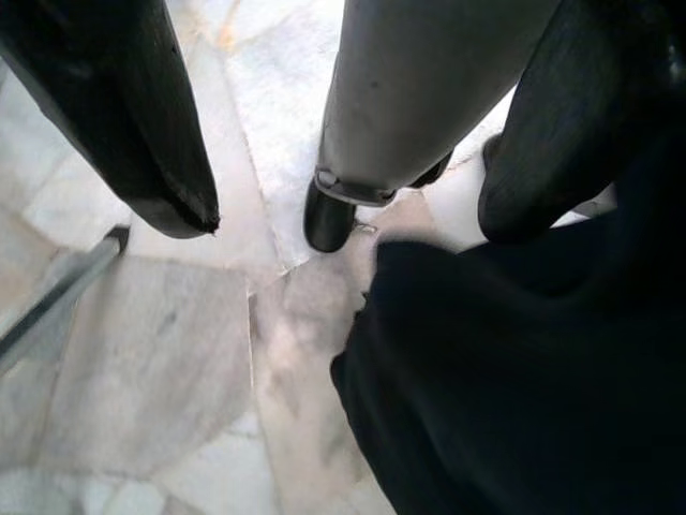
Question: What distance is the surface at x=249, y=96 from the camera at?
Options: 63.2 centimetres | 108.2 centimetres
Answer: 63.2 centimetres

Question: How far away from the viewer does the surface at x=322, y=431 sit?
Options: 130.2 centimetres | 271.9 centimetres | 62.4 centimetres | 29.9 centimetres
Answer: 62.4 centimetres

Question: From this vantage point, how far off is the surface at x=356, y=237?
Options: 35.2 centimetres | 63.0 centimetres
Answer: 63.0 centimetres

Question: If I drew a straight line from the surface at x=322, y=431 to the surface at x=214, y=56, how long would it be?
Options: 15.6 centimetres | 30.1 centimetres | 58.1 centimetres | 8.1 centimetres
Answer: 58.1 centimetres

